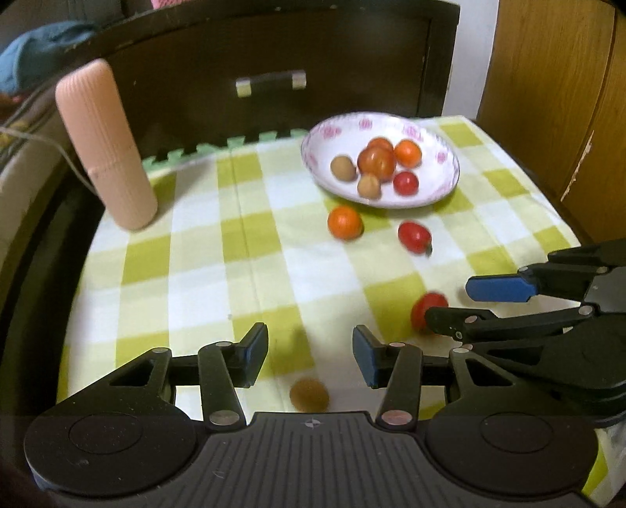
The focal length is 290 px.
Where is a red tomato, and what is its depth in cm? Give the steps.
Position in the image: (414, 237)
Endpoints: (414, 221), (414, 254)
Size in pixels = 254 − 221 = 33 px
Actual size ≈ 3.0 cm
Depth = focal length × actual size / size in pixels = 290 × 3.0 / 33 = 26.4 cm
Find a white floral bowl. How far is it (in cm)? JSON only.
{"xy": [439, 195], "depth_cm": 26.8}
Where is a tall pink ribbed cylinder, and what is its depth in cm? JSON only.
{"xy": [105, 144], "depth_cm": 19.9}
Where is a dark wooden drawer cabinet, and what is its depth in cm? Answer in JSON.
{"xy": [274, 59], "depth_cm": 30.6}
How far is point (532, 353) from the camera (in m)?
0.086
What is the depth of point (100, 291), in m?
0.240
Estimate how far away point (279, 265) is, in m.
0.262
